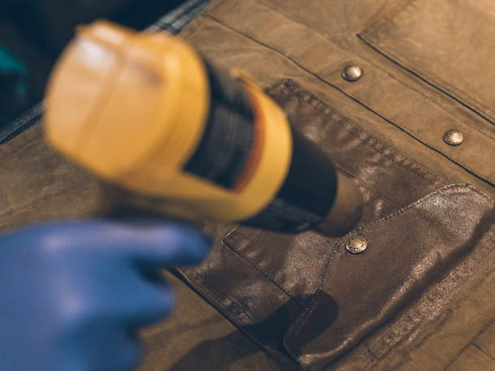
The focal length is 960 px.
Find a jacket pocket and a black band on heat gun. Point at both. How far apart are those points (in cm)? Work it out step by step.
Jacket pocket: at (334, 279), depth ≈ 65.2 cm
Black band on heat gun: at (224, 131), depth ≈ 51.8 cm
Difference in the image plane ≈ 10.6 cm
Depth difference = 65.2 − 51.8 = 13.4 cm
Straight-line distance = √(difference in the image plane² + depth difference²) = √(10.6² + 13.4²) = 17.1 cm
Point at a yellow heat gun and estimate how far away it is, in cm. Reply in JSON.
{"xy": [189, 137], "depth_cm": 50.4}
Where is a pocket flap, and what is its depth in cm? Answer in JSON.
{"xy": [389, 270], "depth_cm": 64.7}
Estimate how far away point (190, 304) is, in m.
0.666
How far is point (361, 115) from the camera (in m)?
0.712
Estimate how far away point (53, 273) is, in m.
0.527
